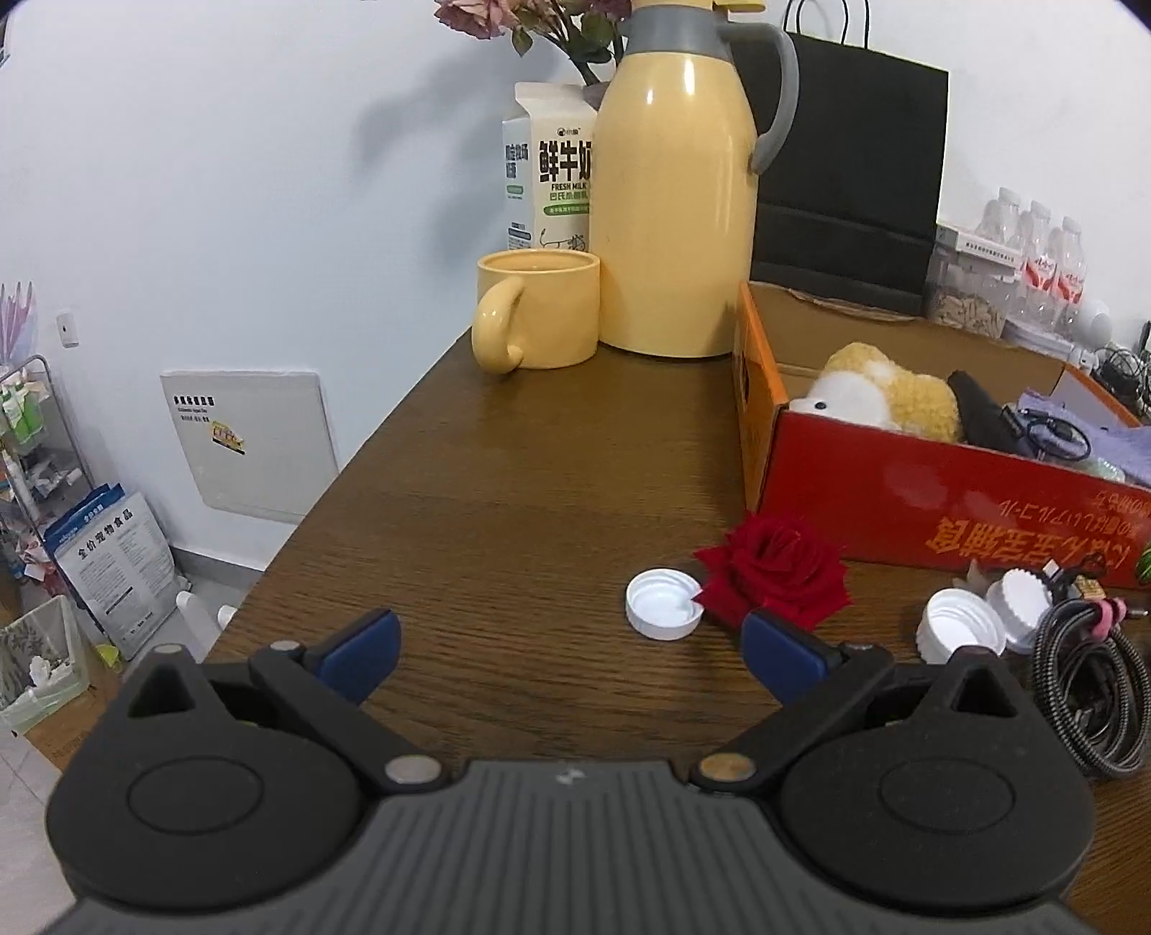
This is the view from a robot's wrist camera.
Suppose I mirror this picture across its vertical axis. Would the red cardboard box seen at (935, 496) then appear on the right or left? left
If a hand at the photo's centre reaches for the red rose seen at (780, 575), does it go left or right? right
